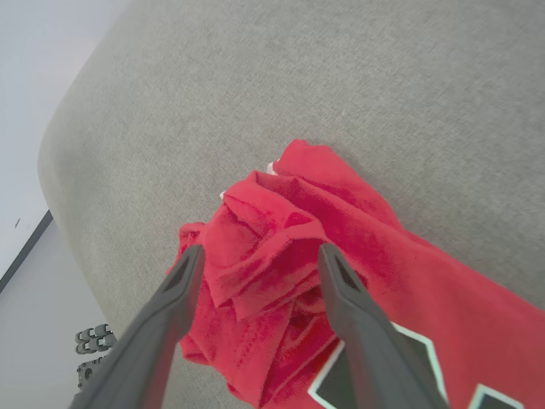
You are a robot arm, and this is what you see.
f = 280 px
How far away does the point at (47,172) sit from the point where this was shot?
(1) 12.8 centimeters
(2) 38.4 centimeters
(3) 22.2 centimeters
(4) 66.5 centimeters
-> 2
Which object has the greater depth, the point at (212,232) or the point at (373,336)?
(1) the point at (212,232)
(2) the point at (373,336)
-> 1
Say which is more distant from the camera: the point at (166,246) or the point at (492,215).
(1) the point at (492,215)
(2) the point at (166,246)
-> 2
How distant is the point at (47,172) from the point at (212,232)?
(1) 26.0 centimeters
(2) 39.6 centimeters
(3) 17.0 centimeters
-> 2
From the camera, how far is the point at (486,199)?
(1) 9.4 centimeters
(2) 46.6 centimeters
(3) 27.3 centimeters
(4) 16.0 centimeters
-> 4
Does the point at (384,339) fall at a range of less than 3 centimeters from the camera?
(1) No
(2) Yes
-> 1
What's the spatial distance between the point at (384,339) and the point at (486,199)?
(1) 2.8 centimeters
(2) 6.1 centimeters
(3) 13.3 centimeters
(4) 28.7 centimeters
-> 3
